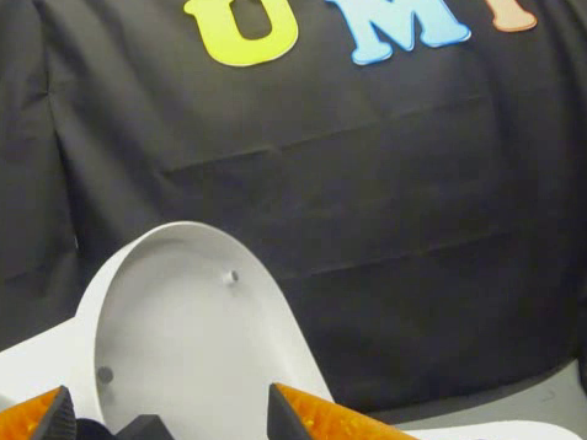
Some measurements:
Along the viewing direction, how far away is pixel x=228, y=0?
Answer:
1.063 meters
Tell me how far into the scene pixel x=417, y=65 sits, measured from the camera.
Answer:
1.024 meters
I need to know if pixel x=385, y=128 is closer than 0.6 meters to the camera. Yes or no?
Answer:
No
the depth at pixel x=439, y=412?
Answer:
1.017 meters
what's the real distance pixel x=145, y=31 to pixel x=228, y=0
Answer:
0.279 meters
